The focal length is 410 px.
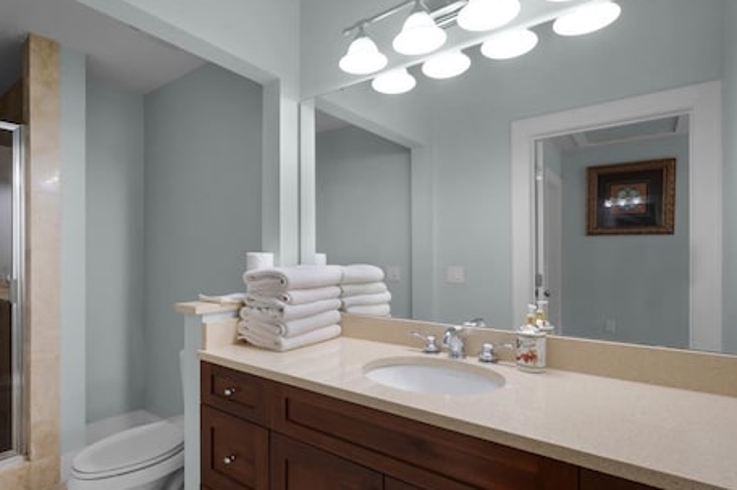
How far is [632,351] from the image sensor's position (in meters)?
1.20

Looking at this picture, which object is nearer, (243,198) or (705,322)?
(705,322)

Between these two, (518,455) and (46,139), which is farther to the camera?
(46,139)

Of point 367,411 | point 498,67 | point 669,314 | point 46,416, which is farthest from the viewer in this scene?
point 46,416

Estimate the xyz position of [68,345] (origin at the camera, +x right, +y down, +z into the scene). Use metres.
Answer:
(-1.75, 0.58, 2.26)

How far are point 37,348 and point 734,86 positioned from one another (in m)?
3.07

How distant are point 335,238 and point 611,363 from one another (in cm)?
114

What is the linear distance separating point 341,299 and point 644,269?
41.9 inches

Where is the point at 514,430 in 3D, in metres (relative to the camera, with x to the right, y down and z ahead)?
(0.29, 0.37, 0.83)

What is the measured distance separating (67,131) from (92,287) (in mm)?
1062

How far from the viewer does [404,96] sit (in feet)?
5.56

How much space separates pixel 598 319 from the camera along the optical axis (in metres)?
1.29

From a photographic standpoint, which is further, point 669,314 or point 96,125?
point 96,125

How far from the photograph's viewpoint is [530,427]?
0.85 m

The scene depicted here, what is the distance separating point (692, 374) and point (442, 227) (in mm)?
842

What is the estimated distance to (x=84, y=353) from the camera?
239 cm

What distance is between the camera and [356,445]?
40.9 inches

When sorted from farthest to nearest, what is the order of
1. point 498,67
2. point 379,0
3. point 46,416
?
1. point 46,416
2. point 379,0
3. point 498,67

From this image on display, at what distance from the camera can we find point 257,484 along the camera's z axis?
1.24m

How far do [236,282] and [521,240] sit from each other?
1715 millimetres

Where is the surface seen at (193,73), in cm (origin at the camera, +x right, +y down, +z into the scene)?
(-120, -116, 275)

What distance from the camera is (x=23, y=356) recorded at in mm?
2116

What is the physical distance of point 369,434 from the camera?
102 cm
